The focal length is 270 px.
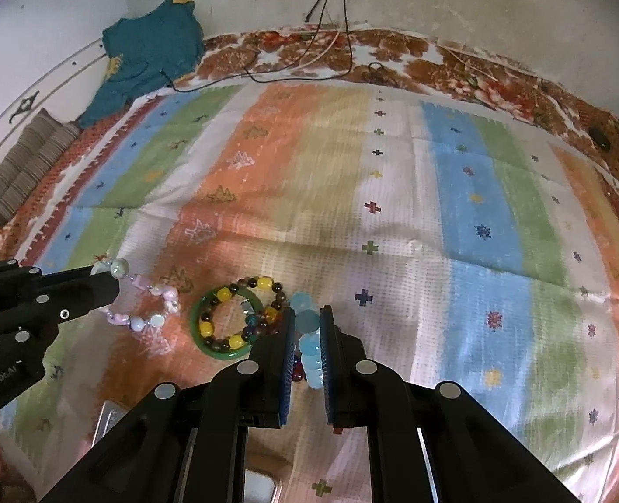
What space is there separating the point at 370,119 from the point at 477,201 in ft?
0.730

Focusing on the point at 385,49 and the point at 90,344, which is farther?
the point at 385,49

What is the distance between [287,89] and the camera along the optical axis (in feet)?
1.579

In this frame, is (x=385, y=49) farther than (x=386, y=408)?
Yes

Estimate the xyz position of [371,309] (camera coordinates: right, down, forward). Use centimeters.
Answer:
(5.6, 5.2, 23.5)

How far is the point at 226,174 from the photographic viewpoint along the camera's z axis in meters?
0.347

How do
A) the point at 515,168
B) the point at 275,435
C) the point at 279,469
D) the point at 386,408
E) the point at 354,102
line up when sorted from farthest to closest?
the point at 354,102 → the point at 515,168 → the point at 275,435 → the point at 279,469 → the point at 386,408

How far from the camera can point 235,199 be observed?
32.0 cm

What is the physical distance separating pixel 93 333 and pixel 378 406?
310mm

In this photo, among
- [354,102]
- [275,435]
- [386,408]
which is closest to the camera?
[386,408]

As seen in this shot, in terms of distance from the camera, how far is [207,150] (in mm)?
382

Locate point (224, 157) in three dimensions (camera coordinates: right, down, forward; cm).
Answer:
(-12.7, -14.0, 36.8)

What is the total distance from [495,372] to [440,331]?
0.245 ft

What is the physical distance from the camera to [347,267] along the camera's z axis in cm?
25.9

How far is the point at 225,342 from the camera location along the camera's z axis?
0.225m

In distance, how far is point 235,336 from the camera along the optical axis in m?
0.225

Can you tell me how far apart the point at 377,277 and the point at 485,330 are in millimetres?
123

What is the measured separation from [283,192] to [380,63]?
50.6cm

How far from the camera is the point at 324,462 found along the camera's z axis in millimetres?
162

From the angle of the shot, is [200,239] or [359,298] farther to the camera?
[200,239]

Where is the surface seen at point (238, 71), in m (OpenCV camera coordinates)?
(-0.188, -0.470, 0.572)

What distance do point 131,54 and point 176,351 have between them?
959mm

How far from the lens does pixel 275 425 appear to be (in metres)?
0.064
